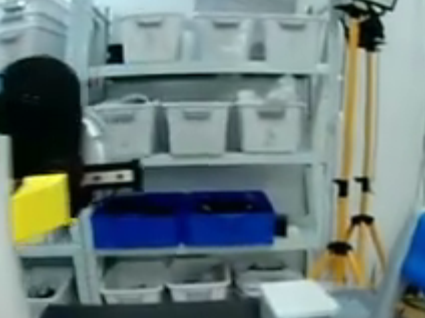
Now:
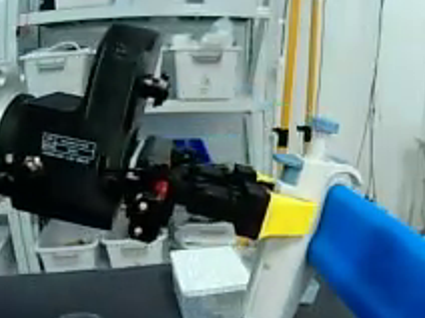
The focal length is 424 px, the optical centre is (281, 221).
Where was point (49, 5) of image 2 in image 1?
[116, 58]
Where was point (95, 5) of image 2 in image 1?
[162, 60]
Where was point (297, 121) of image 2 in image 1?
[356, 172]
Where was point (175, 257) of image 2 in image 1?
[265, 289]
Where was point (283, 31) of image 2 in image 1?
[341, 86]
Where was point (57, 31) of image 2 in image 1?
[124, 84]
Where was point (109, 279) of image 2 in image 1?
[199, 309]
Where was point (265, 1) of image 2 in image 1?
[323, 58]
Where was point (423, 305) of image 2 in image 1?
out of view
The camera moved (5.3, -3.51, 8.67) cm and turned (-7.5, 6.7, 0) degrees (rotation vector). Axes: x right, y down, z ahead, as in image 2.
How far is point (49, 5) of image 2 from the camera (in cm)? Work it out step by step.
In image 1: (116, 58)
Lens distortion: too large to triangulate
Depth ≈ 160.0 cm
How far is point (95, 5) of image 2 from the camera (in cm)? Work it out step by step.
In image 1: (162, 60)
Lens distortion: too large to triangulate
Depth ≈ 147.2 cm
